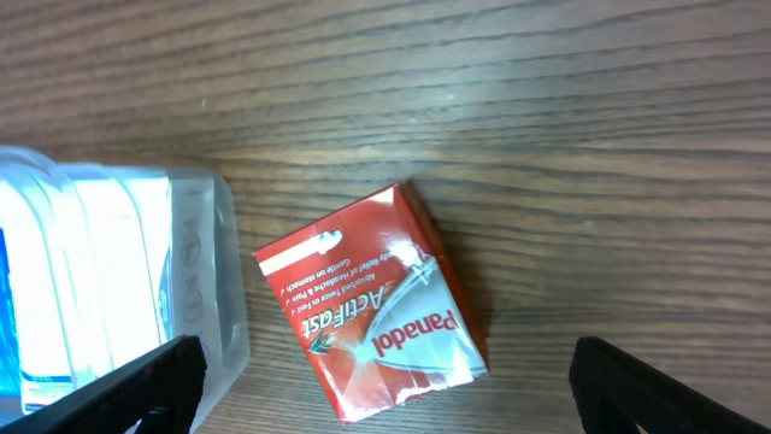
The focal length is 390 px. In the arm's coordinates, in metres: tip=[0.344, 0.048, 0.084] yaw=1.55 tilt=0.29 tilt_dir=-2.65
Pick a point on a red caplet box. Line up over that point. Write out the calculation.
Red caplet box: pixel (363, 279)
Spot straight below the gripper: (404, 278)
Offset right in the image ≈ -0.016 m
Offset up in the image ≈ -0.001 m
Image right, in the arm's axes = (cos(yaw), sin(yaw)) = (cos(1.55), sin(1.55)) = (0.021, 1.000)
Image up, in the arm's axes = (-sin(yaw), cos(yaw)) = (-1.000, 0.021)
Move = offset right × image right + offset up × image up = -0.016 × (0.021, 1.000) + (-0.001) × (-1.000, 0.021) = (0.001, -0.016) m
New position = tip + move = (0.344, 0.048) + (0.001, -0.016) = (0.345, 0.032) m
Length of the move = √(0.001² + (-0.016)²) = 0.016 m
Lined up to begin with (within 0.02 m)? 0.016 < 0.02, so yes
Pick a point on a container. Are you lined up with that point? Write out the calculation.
Container: pixel (122, 281)
Spot straight below the gripper: (404, 278)
Offset right in the image ≈ -0.115 m
Offset up in the image ≈ -0.004 m
Image right, in the arm's axes = (cos(yaw), sin(yaw)) = (cos(1.55), sin(1.55)) = (0.021, 1.000)
Image up, in the arm's axes = (-sin(yaw), cos(yaw)) = (-1.000, 0.021)
Move = offset right × image right + offset up × image up = -0.115 × (0.021, 1.000) + (-0.004) × (-1.000, 0.021) = (0.002, -0.115) m
New position = tip + move = (0.344, 0.048) + (0.002, -0.115) = (0.346, -0.067) m
Length of the move = √(0.002² + (-0.115)²) = 0.115 m
Lined up (within 0.02 m)? 0.115 ≥ 0.02, so no
